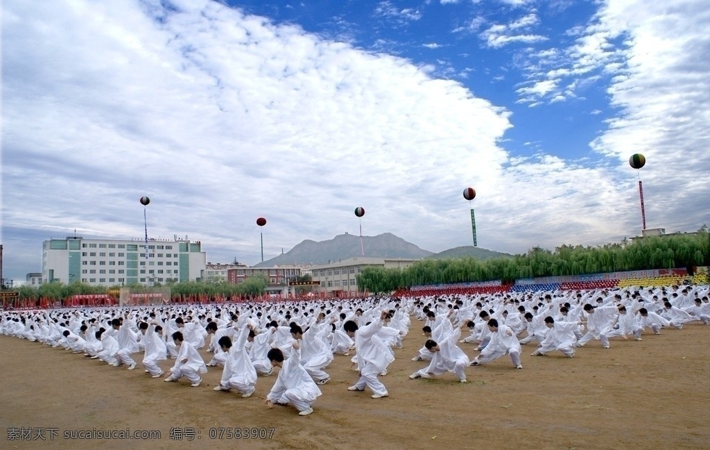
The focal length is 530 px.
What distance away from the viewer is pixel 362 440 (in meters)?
5.33

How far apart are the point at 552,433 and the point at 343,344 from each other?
702cm

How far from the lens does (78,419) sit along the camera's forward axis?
6.66 metres

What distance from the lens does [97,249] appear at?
252 feet

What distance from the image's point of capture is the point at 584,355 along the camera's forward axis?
33.6 feet

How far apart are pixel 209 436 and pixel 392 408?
2.20 metres

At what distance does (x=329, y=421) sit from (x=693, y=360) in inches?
267

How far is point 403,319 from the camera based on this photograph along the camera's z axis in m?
15.0

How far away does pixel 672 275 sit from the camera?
28734 millimetres

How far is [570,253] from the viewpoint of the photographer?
120 feet

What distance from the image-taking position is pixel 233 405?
7090 millimetres

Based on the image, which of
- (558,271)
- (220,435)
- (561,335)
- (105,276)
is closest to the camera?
(220,435)

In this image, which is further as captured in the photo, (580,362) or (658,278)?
(658,278)

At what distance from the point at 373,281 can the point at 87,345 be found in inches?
1505

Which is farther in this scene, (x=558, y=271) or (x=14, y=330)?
(x=558, y=271)

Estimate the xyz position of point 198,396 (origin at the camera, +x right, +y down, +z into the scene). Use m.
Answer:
(-2.32, 2.54, 7.78)

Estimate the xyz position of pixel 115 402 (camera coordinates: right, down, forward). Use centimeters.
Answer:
(-349, 258, 764)

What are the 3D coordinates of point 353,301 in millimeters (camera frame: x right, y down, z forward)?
(-55, 4010, 27750)

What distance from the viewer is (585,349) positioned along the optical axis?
11.0 m

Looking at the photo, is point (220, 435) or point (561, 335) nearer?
point (220, 435)

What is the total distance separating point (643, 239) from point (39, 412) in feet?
110

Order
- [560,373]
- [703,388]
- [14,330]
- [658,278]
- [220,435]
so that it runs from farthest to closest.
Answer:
1. [658,278]
2. [14,330]
3. [560,373]
4. [703,388]
5. [220,435]

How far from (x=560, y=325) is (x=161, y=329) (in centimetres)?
831
